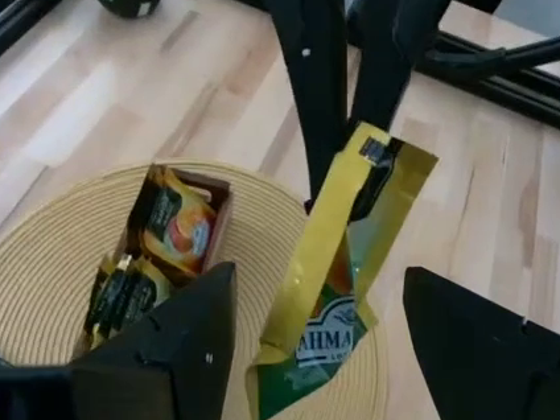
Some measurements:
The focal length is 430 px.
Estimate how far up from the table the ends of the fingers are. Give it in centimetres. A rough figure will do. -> Approx. 28 cm.
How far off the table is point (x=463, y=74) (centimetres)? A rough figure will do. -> Approx. 2 cm.
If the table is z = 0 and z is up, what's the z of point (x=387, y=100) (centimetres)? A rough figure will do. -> Approx. 32 cm.
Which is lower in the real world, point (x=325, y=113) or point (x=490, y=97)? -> Point (x=490, y=97).
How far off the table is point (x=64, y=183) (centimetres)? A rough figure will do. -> Approx. 0 cm.
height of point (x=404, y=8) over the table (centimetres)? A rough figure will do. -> Approx. 33 cm.
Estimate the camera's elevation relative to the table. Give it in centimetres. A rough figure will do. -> Approx. 38 cm.
